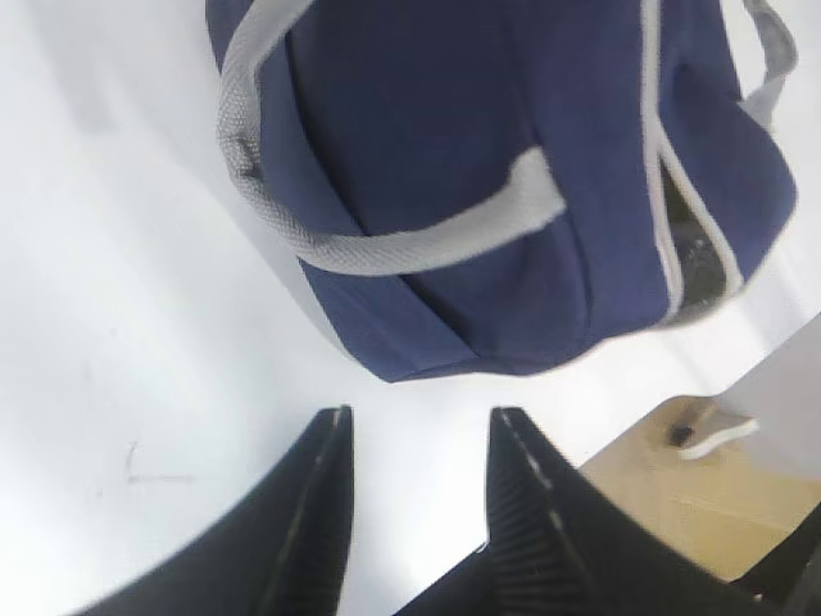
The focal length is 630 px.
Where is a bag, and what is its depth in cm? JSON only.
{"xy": [508, 185], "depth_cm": 18.3}
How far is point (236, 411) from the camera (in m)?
0.343
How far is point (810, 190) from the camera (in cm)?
56.6
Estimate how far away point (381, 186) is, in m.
0.225
